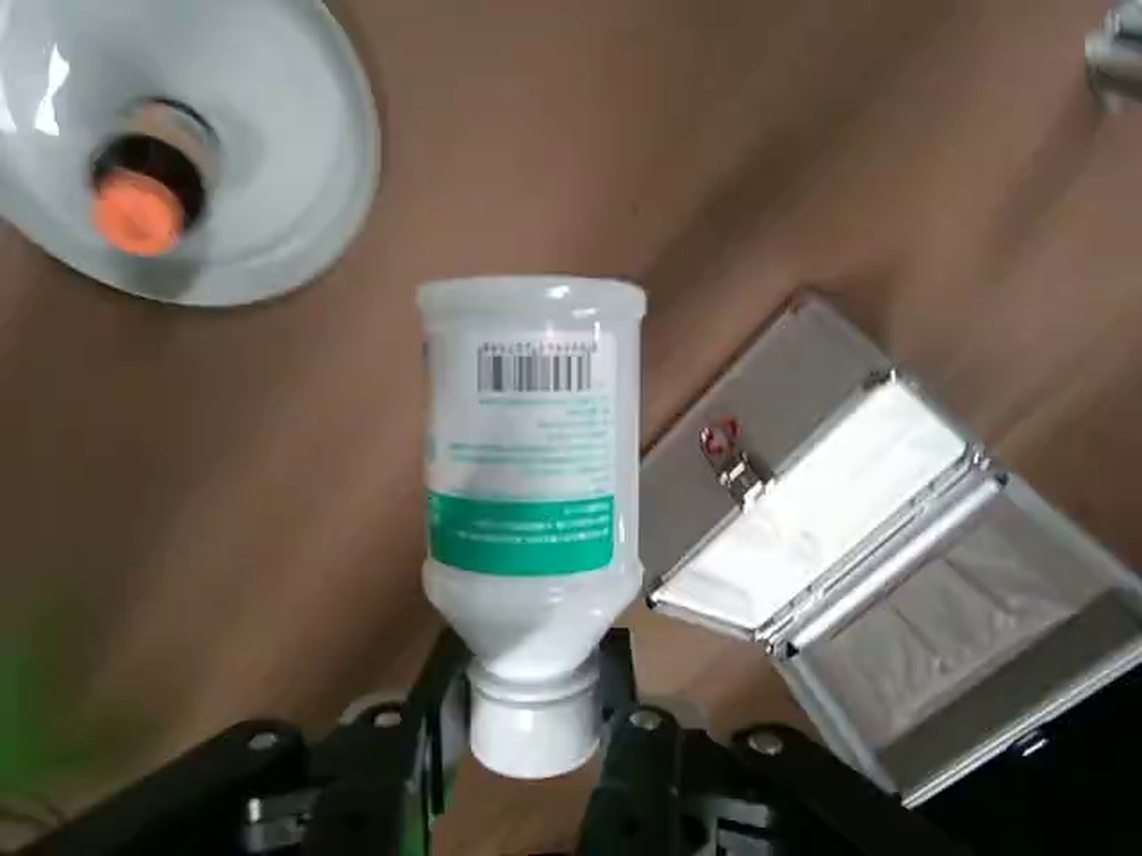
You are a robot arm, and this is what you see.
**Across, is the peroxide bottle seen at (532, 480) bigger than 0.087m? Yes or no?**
no

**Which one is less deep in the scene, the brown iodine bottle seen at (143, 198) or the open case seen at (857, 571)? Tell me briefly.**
I'd say the brown iodine bottle.

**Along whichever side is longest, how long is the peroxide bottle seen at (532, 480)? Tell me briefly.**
0.099m or so.

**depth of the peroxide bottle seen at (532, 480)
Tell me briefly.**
Looks like 0.125m.

